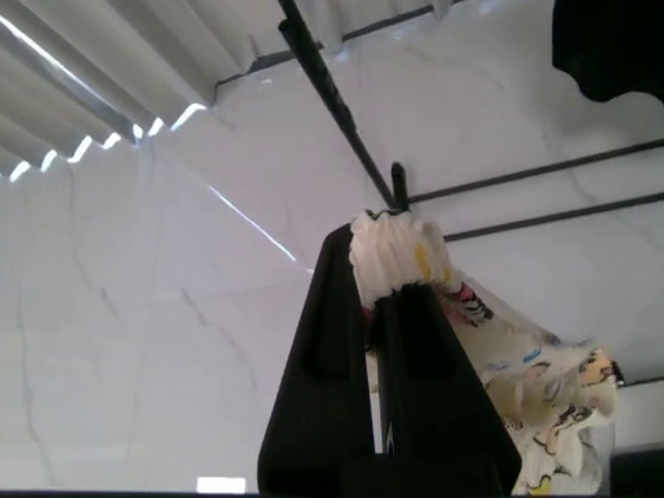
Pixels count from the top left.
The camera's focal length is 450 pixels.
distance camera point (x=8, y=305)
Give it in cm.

Around 178.4 centimeters.

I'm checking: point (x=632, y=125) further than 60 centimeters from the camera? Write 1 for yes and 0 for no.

1

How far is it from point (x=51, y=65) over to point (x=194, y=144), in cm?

Around 54.8 centimeters.

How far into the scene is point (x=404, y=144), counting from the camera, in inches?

Around 55.2 inches.

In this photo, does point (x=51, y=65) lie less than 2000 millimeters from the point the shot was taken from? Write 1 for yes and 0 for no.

1

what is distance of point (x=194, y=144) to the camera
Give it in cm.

Around 174.8 centimeters.

